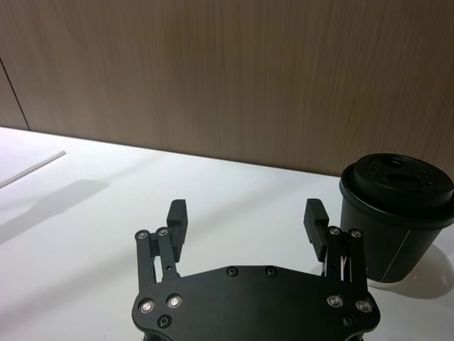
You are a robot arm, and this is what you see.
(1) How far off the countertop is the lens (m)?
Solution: 0.238 meters.
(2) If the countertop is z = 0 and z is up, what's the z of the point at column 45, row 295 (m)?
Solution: 0.000 meters.
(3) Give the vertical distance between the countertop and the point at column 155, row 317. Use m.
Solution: 0.148 meters.
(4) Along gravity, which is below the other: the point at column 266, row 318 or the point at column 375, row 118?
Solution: The point at column 375, row 118.
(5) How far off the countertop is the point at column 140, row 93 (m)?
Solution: 0.102 meters.
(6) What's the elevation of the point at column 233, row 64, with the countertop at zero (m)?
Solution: 0.152 meters.
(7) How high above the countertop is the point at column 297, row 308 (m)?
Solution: 0.148 meters.
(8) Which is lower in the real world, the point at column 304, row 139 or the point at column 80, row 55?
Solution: The point at column 304, row 139.
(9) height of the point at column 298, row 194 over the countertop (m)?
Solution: 0.000 meters.
